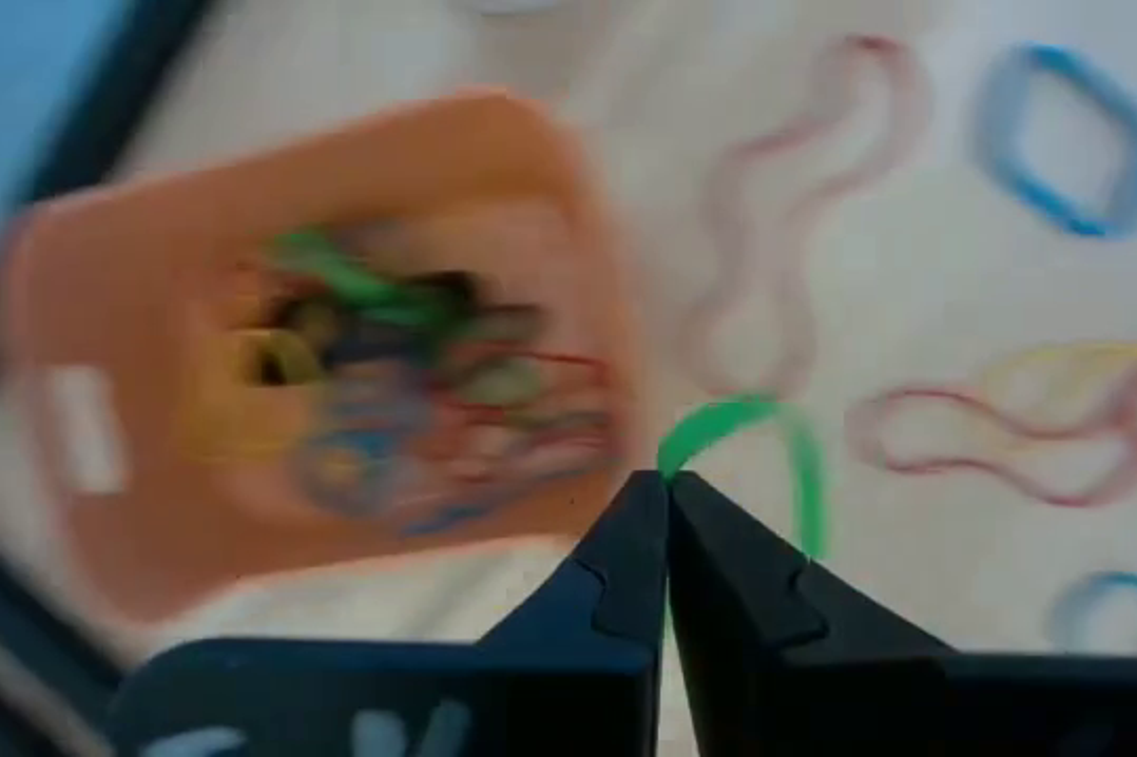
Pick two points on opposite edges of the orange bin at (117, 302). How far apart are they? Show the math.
Physical span ≈ 21.4 cm
Opposite edges: (28, 415), (623, 293)
Apparent span = √((623 - 28)² + (415 - 293)²) = 607 px
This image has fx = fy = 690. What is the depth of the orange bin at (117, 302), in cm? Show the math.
Depth = focal length × physical span / apparent span = 690 × 21.4 / 607 = 24.3 cm
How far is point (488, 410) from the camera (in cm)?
27.9
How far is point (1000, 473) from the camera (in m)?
0.254
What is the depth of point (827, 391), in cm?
26.1
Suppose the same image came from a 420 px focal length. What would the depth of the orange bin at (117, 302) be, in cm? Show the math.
Depth = focal length × physical span / apparent span = 420 × 21.4 / 607 = 14.8 cm
